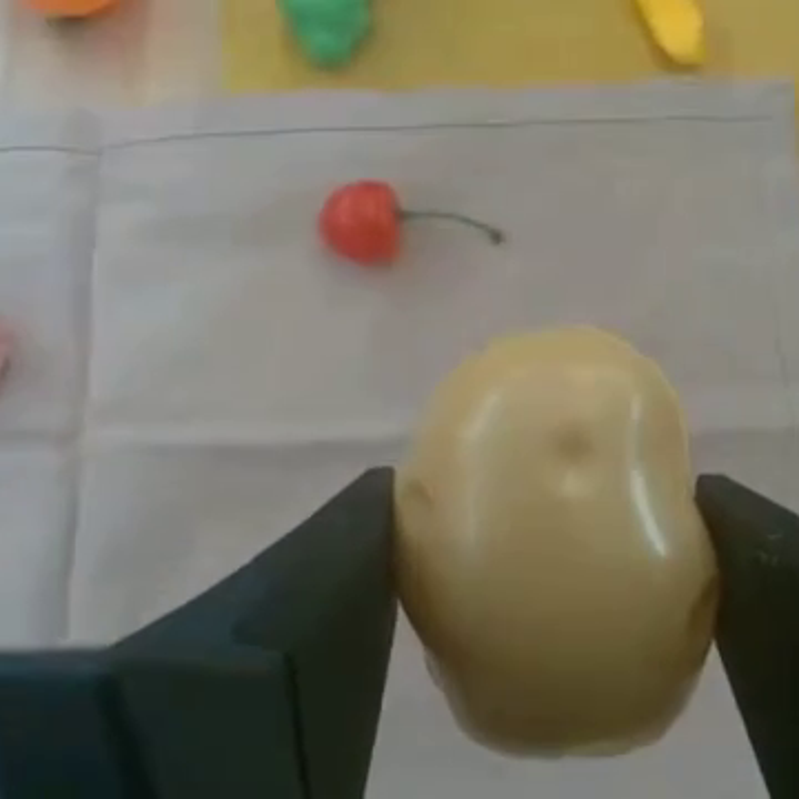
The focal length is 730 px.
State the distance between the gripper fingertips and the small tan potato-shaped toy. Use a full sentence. The distance separating the small tan potato-shaped toy from the fingertips is 2.1 cm.
